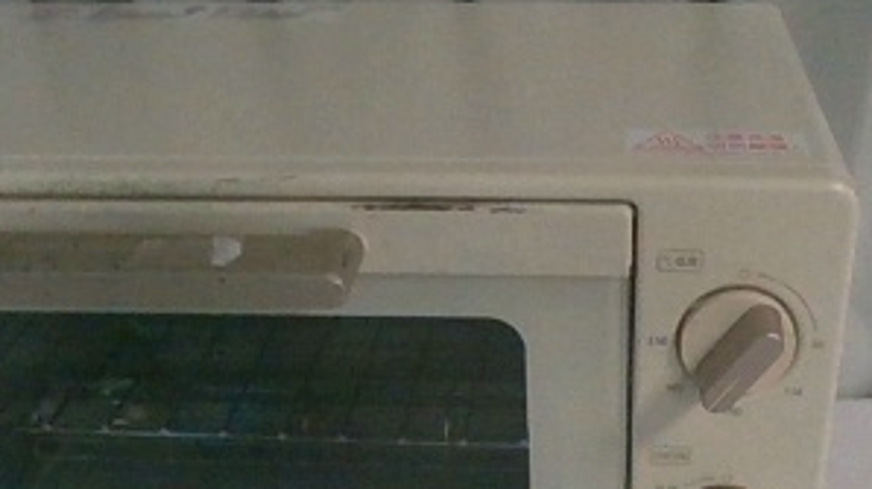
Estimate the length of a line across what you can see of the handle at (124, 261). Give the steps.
Actual size ~ 2.2 cm
Endpoints: (124, 234), (124, 308)
Apparent size = 308 - 234 = 74 px
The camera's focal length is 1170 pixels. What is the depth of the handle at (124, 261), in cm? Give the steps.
Depth = focal length * actual size / apparent size = 1170 * 2.2 / 74 = 34.8 cm
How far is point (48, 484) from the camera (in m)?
0.41
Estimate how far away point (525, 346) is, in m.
0.36
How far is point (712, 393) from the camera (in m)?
0.35
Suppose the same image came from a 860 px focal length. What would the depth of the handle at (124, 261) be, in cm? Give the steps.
Depth = focal length * actual size / apparent size = 860 * 2.2 / 74 = 25.6 cm
